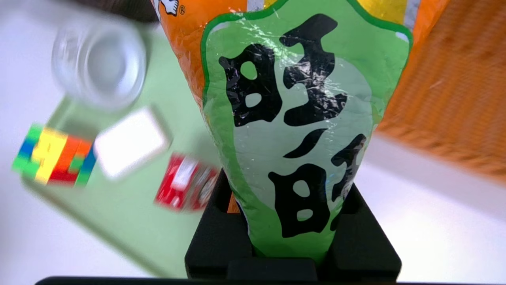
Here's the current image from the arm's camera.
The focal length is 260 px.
If this photo were rotated 90 degrees clockwise, would the puzzle cube @ (55, 159) end up nearer the bottom or top?
Top.
A person stands across from the camera looking straight at it. To that person, is the white soap block @ (134, 141) on the right or left side of the puzzle cube @ (55, 159)?
Left.
On which side should I place a label so it sits over the white soap block @ (134, 141), left or right?
Left.
